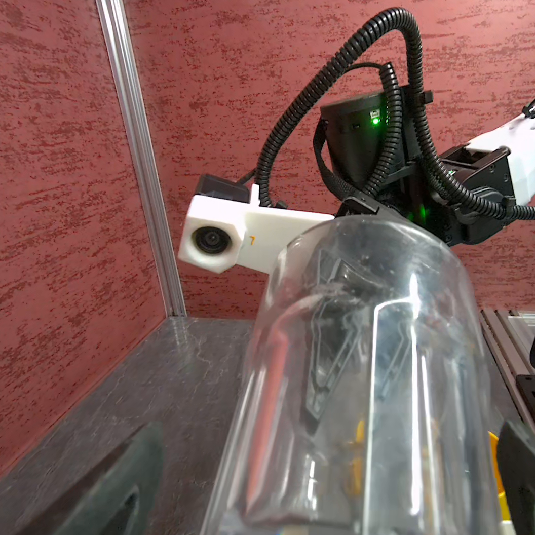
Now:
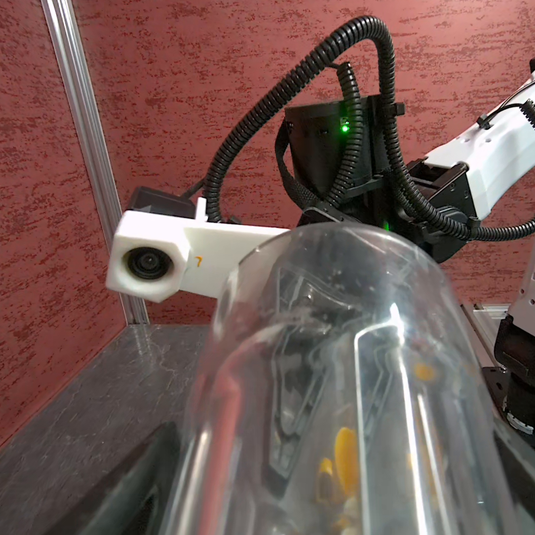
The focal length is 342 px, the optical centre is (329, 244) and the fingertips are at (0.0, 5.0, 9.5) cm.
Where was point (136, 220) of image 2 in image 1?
[202, 203]
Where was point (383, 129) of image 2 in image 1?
[413, 118]
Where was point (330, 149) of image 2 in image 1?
[366, 142]
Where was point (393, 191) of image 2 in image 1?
[426, 176]
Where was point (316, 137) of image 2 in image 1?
[350, 131]
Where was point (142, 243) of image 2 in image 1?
[207, 223]
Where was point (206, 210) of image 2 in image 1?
[259, 195]
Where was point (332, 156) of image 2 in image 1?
[370, 148]
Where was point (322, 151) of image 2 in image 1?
[357, 144]
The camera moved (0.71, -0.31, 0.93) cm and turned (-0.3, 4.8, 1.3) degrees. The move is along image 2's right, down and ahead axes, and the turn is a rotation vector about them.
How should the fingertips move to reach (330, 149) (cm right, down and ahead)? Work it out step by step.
In image 1: (366, 142)
Lens distortion: small, but non-square pixels can throw off triangulation
Depth by eye ≈ 21.4 cm
Right of the camera ≈ 0.1 cm
Down from the camera ≈ -5.6 cm
From the fingertips = (right, down, depth) − fingertips = (0.1, -5.6, 21.4) − (0.0, 5.0, 9.5) = (0.1, -10.6, 11.9) cm
Would the fingertips close on that exact spot? no
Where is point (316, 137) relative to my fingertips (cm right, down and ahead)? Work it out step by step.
In image 1: (350, 131)
Lens distortion: small
Corrected for the turn = (350, 131) rotated by (0.3, -4.8, -1.3) degrees = (319, 129)
Parallax in y = 129 − 137 = -8 px, too small to triangulate
Depth by eye ≈ 21.2 cm
Right of the camera ≈ -0.8 cm
Down from the camera ≈ -6.2 cm
From the fingertips = (right, down, depth) − fingertips = (-0.8, -6.2, 21.2) − (0.0, 5.0, 9.5) = (-0.8, -11.2, 11.7) cm
Would the fingertips close on that exact spot? no
